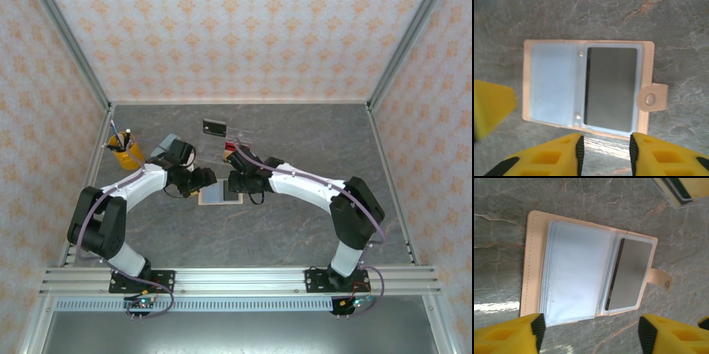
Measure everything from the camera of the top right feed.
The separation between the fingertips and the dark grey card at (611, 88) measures 0.078 m.
